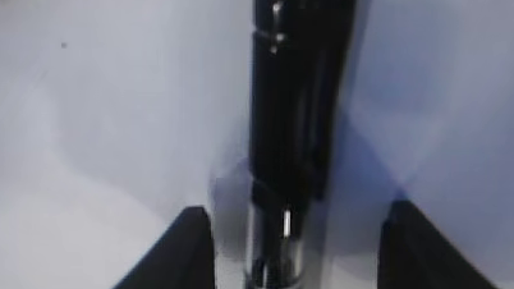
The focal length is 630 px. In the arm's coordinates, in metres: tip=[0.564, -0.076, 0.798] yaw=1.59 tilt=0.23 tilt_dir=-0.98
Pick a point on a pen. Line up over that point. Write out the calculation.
Pen: pixel (288, 193)
Where the gripper would land: (294, 224)
Error right in the image ≈ 0.000 m
Error up in the image ≈ 0.014 m
Image right, in the arm's axes = (cos(yaw), sin(yaw)) = (cos(1.59), sin(1.59)) = (-0.019, 1.000)
Image up, in the arm's axes = (-sin(yaw), cos(yaw)) = (-1.000, -0.019)
Move = error right × image right + error up × image up = 0.000 × (-0.019, 1.000) + 0.014 × (-1.000, -0.019) = (-0.014, 0.000) m
Target = tip + move = (0.564, -0.076) + (-0.014, 0.000) = (0.550, -0.076) m
Distance to move = √((-0.014)² + 0.000²) = 0.014 m
Lined up before moving (within 0.02 m)? 0.014 < 0.02, so yes
